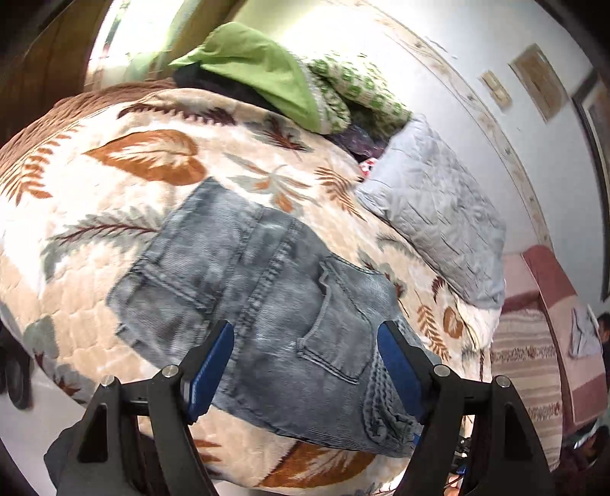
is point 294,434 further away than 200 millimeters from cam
no
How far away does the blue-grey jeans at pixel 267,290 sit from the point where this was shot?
187 millimeters
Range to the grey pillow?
531 millimeters
